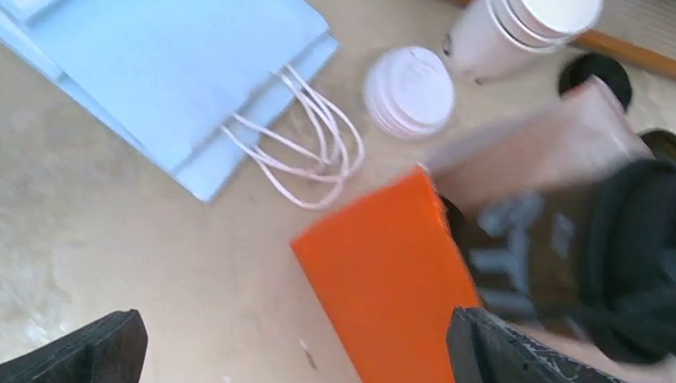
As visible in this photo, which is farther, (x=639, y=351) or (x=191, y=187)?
(x=191, y=187)

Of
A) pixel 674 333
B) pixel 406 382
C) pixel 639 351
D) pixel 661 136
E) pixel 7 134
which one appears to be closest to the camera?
pixel 674 333

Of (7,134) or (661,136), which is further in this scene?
(661,136)

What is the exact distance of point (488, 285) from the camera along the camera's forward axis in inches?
10.54

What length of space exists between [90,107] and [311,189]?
201 millimetres

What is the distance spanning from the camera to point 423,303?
31.4 cm

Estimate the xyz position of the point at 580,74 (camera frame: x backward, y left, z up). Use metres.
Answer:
(-0.601, -0.270, 0.129)

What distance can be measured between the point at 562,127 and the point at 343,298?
209mm

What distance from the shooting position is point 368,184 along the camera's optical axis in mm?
512

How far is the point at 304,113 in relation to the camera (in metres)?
0.505

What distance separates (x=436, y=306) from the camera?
0.300m

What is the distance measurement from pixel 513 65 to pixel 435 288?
30.1 centimetres

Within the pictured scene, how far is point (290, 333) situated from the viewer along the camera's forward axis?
1.499ft

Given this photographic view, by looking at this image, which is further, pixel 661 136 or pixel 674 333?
pixel 661 136

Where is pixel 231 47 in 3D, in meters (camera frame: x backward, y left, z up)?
(-0.478, 0.095, 0.127)

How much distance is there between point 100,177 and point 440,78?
330 mm

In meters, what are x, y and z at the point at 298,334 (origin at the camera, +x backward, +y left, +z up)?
(-0.459, 0.036, -0.126)

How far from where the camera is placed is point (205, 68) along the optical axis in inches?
18.37

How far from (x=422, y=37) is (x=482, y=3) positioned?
101 millimetres

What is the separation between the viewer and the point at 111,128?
1.463 feet

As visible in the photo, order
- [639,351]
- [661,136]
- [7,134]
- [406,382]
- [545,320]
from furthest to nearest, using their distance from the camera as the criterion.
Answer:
[661,136] > [7,134] > [406,382] > [545,320] > [639,351]

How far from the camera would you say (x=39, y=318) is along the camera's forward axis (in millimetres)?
397

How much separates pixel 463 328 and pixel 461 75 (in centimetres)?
44.4
